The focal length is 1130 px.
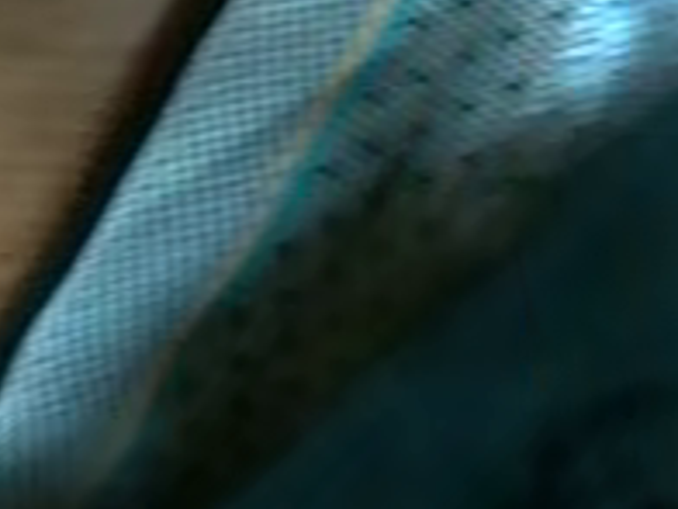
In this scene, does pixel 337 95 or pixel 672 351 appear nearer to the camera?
pixel 337 95

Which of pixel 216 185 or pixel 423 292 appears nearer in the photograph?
pixel 216 185

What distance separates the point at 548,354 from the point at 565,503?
0.072ft

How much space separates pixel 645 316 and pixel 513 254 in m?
0.022

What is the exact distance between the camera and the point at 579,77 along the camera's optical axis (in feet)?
0.512

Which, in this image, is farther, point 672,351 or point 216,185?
point 672,351

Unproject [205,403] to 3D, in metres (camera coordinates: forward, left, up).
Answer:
(0.145, 0.017, -0.019)

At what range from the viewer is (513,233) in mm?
158

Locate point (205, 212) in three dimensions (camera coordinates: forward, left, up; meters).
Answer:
(0.133, 0.016, 0.005)

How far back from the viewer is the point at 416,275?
154mm

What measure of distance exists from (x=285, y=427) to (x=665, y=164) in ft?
0.204

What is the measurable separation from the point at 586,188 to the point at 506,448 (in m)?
0.036

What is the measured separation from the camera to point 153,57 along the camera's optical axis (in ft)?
0.410

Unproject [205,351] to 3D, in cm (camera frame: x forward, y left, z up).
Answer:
(14.2, 1.7, -1.2)

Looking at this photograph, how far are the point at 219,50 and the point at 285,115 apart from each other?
0.013m

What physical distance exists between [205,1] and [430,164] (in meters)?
0.039

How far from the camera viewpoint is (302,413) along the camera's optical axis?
0.153 m

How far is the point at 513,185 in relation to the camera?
0.157m

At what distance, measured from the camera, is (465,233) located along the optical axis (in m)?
0.156

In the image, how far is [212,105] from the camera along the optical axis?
0.422ft

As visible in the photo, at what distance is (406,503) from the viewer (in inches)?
6.04
